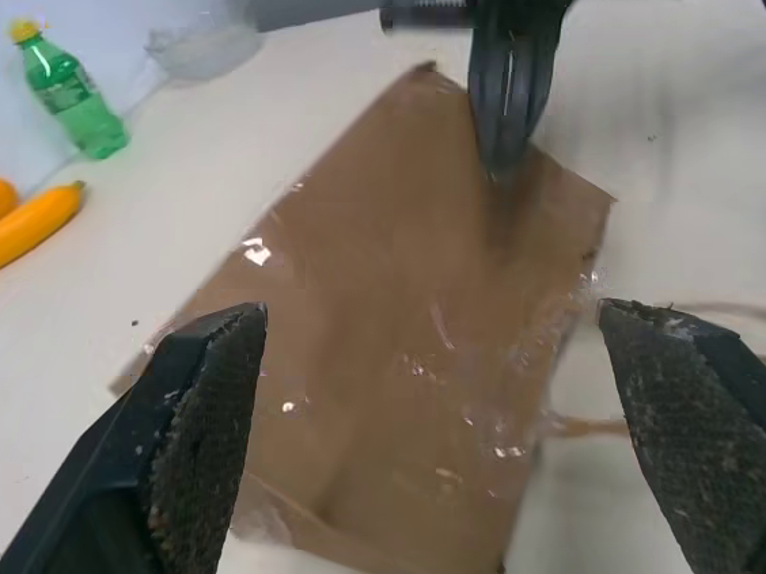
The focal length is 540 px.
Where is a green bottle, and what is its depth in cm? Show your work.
Position in the image: (56, 76)
Edges: (42, 103), (85, 72)
Apparent span = √((85 − 42)² + (103 − 72)²) = 53 px
True span ≈ 5.9 cm
Depth = focal length × true span ÷ apparent span = 540 × 5.9 ÷ 53 = 60.1 cm
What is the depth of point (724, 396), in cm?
6.7
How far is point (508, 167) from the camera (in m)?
0.18
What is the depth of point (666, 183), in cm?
30.4
